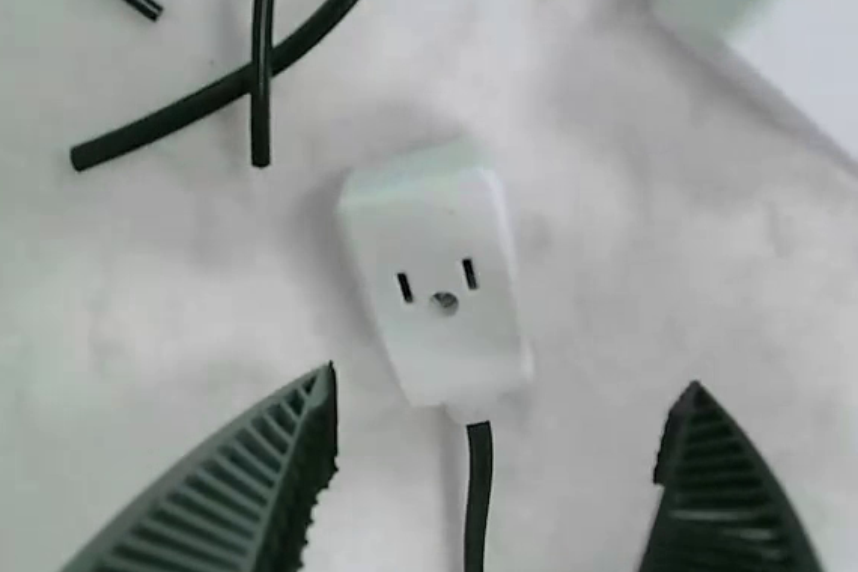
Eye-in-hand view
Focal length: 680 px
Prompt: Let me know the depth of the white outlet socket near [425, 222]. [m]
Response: about 0.122 m

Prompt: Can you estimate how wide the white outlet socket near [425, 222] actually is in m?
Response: about 0.029 m

